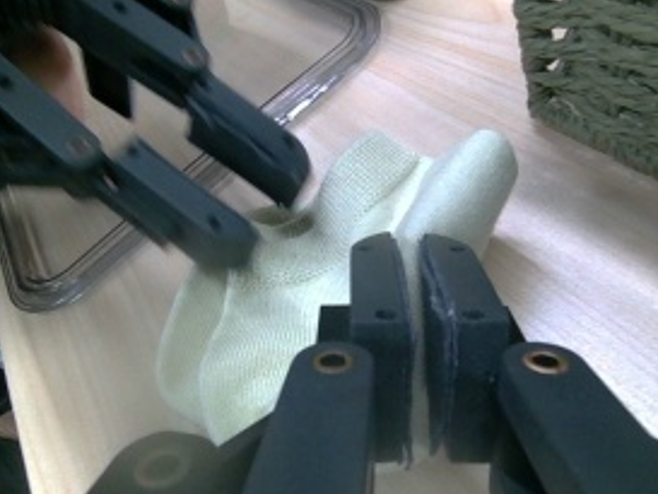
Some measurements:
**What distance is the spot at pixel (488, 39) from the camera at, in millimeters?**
200 mm

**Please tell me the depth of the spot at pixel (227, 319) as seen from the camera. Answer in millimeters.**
133 mm

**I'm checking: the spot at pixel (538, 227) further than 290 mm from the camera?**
no

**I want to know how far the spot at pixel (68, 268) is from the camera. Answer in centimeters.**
21.6 cm

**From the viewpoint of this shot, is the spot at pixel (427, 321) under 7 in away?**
yes

